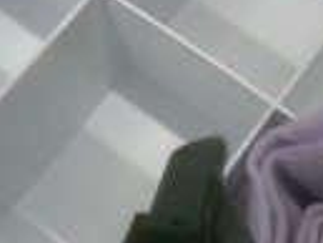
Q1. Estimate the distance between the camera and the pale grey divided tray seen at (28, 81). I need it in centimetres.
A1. 15.9 cm.

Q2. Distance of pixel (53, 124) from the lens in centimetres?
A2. 18.5 cm.

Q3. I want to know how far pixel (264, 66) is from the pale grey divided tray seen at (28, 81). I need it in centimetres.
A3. 8.7 cm.

